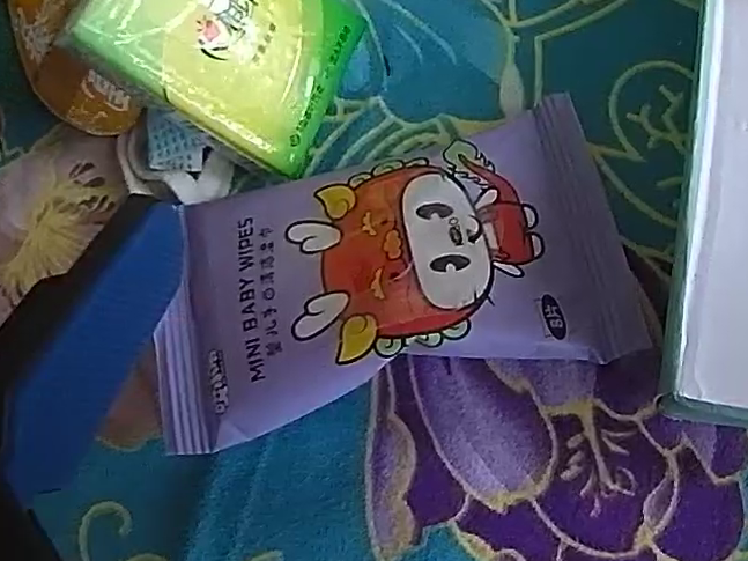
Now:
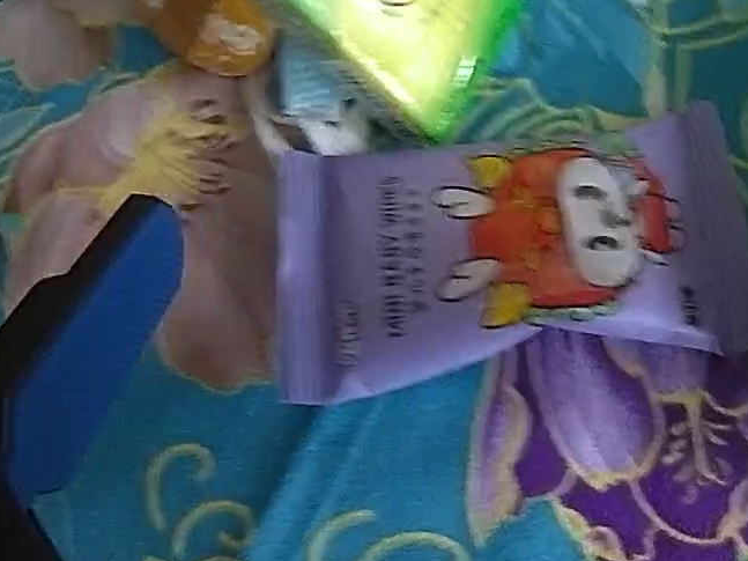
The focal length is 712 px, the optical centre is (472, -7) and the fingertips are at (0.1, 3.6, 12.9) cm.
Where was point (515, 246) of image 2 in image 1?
[363, 276]
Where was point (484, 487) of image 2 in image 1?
[382, 519]
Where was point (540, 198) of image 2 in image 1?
[385, 223]
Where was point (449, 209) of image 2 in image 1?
[300, 245]
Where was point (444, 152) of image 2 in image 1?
[299, 185]
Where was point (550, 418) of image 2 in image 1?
[439, 443]
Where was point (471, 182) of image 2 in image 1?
[320, 214]
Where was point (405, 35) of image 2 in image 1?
[234, 76]
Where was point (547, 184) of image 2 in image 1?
[391, 207]
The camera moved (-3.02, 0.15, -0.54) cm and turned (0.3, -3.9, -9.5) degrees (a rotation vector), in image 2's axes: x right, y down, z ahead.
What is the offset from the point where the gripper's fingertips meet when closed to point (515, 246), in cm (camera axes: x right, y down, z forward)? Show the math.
Same point in image 1: (363, 276)
Lens distortion: too large to triangulate
Depth by eye ≈ 13.7 cm
Right of the camera ≈ 0.9 cm
Down from the camera ≈ 5.1 cm
Offset = (right, down, depth) - fingertips = (0.9, 5.1, 13.7) - (0.1, 3.6, 12.9) = (0.8, 1.5, 0.8) cm
Would the fingertips close on that exact spot? maybe
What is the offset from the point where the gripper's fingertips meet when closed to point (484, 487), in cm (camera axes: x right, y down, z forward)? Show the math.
Same point in image 1: (382, 519)
Lens distortion: too large to triangulate
Depth by eye ≈ 12.1 cm
Right of the camera ≈ 0.3 cm
Down from the camera ≈ 10.2 cm
Offset = (right, down, depth) - fingertips = (0.3, 10.2, 12.1) - (0.1, 3.6, 12.9) = (0.2, 6.6, -0.8) cm
Would the fingertips close on that exact spot? no
